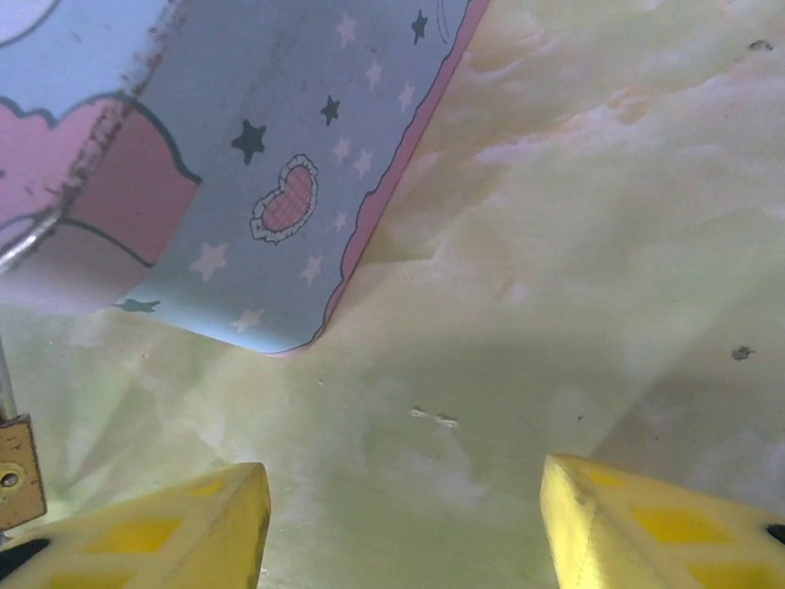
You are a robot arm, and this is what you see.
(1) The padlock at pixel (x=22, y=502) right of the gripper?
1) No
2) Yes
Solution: 1
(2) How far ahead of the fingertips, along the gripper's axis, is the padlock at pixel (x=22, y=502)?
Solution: 17 mm
